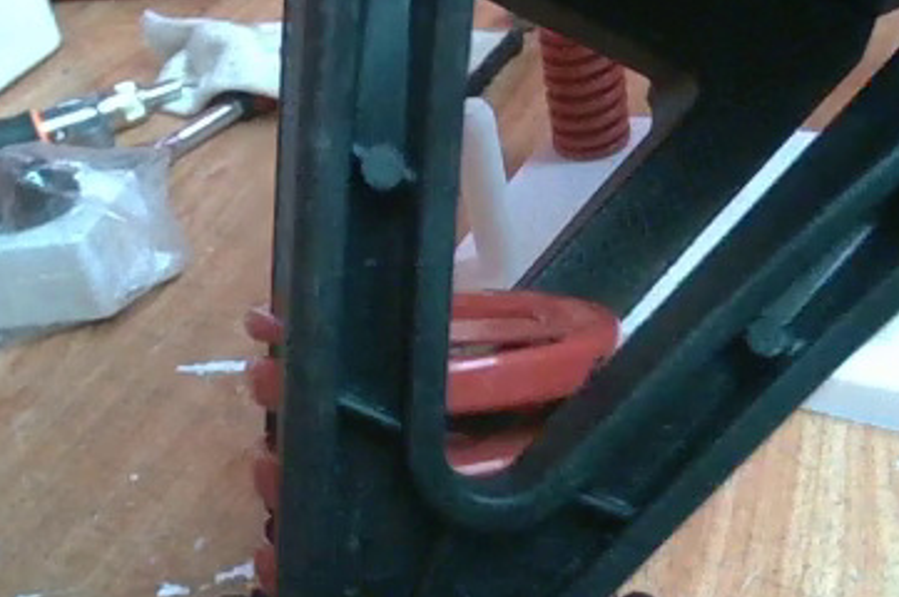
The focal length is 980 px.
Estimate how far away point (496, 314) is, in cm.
8.2
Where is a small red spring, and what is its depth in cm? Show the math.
Location: (588, 98)
Endpoints: (546, 97), (625, 87)
Span in the image = sqrt((625 - 546)^2 + (97 - 87)^2) = 80 px
Physical span ≈ 2.8 cm
Depth = focal length * physical span / span in the image = 980 * 2.8 / 80 = 34.3 cm
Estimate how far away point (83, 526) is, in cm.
28.8
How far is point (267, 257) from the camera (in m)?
0.380
